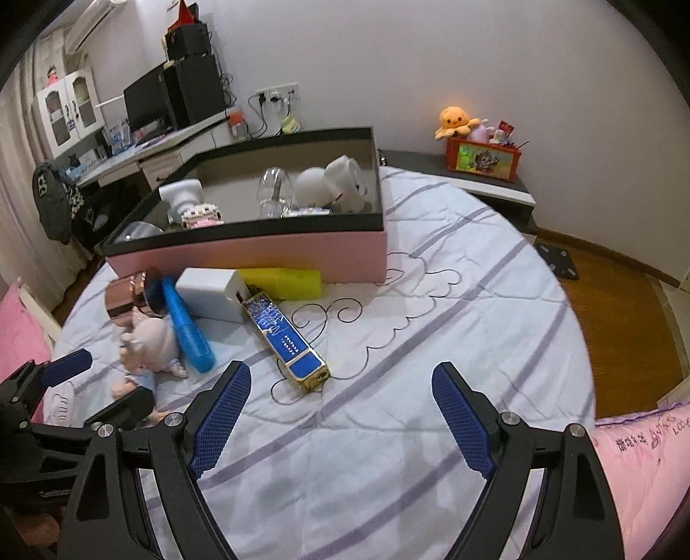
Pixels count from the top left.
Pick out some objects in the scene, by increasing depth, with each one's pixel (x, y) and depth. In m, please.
- blue marker: [191, 340]; 0.157 m
- white rectangular box: [211, 294]; 0.165 m
- copper metallic cylinder: [142, 290]; 0.169 m
- pink and black box: [352, 248]; 0.177 m
- yellow tube: [278, 283]; 0.185 m
- clear glass light bulb: [275, 190]; 0.248 m
- orange octopus plush: [453, 120]; 0.852 m

